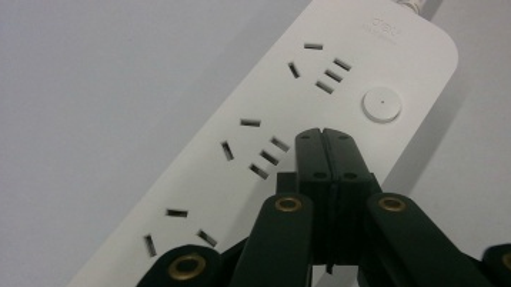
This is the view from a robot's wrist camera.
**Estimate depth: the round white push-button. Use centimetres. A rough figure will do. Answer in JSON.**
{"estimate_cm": 12}

